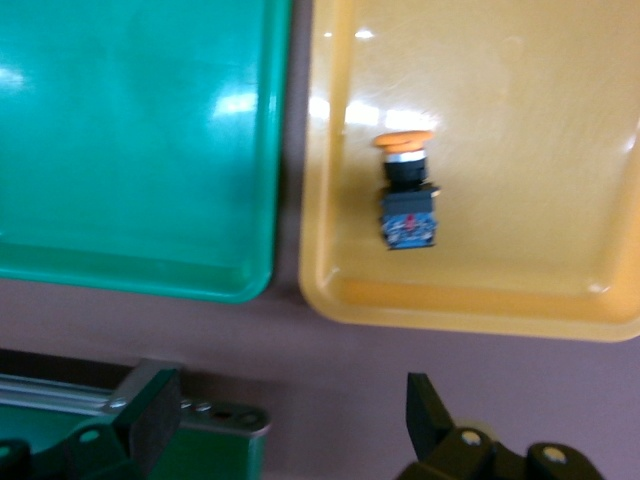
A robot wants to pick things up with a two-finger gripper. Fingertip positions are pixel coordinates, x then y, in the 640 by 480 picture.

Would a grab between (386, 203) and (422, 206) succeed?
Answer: No

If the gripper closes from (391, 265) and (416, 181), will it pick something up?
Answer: No

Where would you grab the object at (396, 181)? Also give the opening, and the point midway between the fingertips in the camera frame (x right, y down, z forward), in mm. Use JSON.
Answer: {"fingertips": [[363, 192], [449, 186]], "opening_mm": 61, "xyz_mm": [60, -37, 278]}

